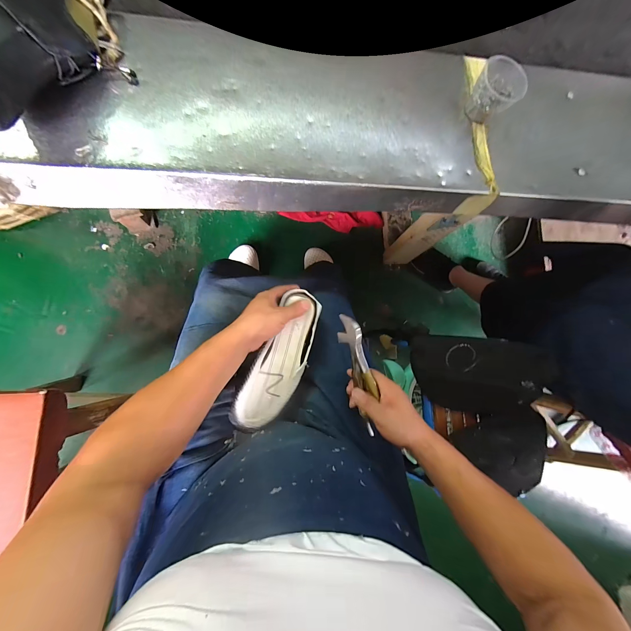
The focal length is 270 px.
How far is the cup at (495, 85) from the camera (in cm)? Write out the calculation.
Endpoints: (511, 58), (475, 123)
Real size ≈ 10.3 cm
Apparent size = √((511 - 475)² + (123 - 58)²) = 74 px
Depth = focal length · real size / apparent size = 270 · 10.3 / 74 = 37.6 cm
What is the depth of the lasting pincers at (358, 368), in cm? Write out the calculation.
Endpoints: (339, 315), (374, 435)
Real size ≈ 19.3 cm
Apparent size = √((374 - 339)² + (435 - 315)²) = 125 px
Depth = focal length · real size / apparent size = 270 · 19.3 / 125 = 41.7 cm
